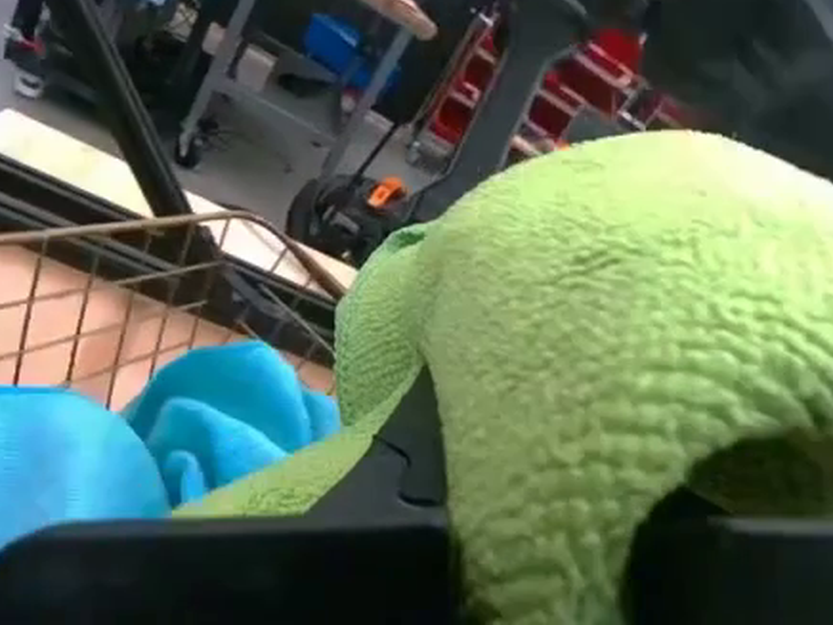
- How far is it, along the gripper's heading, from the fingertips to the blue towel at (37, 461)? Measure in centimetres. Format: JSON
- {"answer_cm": 10.9}
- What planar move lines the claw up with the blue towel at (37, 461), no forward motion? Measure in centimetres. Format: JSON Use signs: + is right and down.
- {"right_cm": -16.4, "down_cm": 9.7}
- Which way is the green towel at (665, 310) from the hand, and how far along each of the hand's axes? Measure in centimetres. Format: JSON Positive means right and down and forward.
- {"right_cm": 1.4, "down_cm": -3.1, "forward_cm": -3.8}
